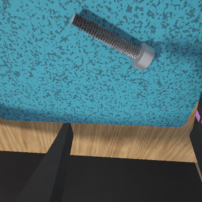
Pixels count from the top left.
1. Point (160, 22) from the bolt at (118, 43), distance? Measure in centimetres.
5.5 cm
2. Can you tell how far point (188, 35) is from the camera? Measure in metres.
0.202 m
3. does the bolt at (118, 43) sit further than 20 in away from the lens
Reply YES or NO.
NO
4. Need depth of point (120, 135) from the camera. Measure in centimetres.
35.2 cm
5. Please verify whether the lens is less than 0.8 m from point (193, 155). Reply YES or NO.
YES
